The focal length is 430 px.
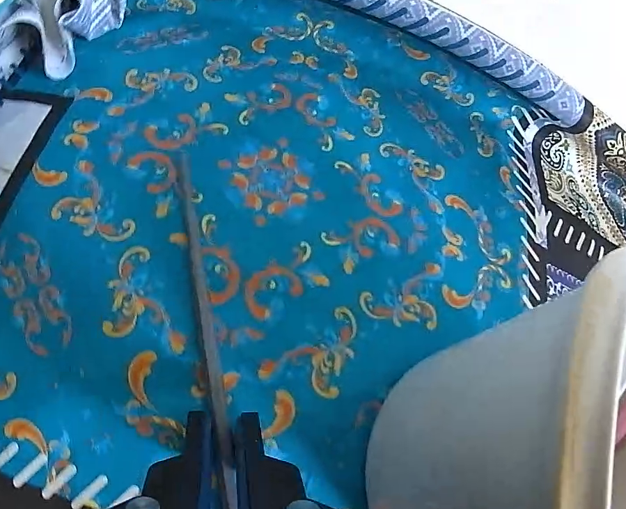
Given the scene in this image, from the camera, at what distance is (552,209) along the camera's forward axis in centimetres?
20.9

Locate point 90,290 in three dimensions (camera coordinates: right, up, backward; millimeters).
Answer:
(-71, -10, -123)

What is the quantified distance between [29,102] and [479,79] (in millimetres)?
211

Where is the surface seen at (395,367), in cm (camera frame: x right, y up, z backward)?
(2.9, -3.8, -14.3)

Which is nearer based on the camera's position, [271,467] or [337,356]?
[271,467]

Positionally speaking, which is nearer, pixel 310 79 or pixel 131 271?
pixel 131 271

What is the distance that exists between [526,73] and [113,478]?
9.30 inches

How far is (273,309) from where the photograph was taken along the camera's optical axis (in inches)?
5.47

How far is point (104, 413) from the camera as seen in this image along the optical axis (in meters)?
0.109

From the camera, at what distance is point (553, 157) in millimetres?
229

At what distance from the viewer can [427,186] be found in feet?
0.598

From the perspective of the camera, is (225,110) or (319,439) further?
(225,110)

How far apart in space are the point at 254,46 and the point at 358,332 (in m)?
0.142

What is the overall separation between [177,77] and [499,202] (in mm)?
157

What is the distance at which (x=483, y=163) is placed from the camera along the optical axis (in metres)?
0.202

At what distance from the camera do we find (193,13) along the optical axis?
19.2 cm

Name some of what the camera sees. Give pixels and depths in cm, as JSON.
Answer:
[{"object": "thin grey utensil", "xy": [201, 289], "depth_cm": 13.4}, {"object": "teal patterned cloth", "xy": [365, 219], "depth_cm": 16.4}]

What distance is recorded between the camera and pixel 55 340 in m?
0.113
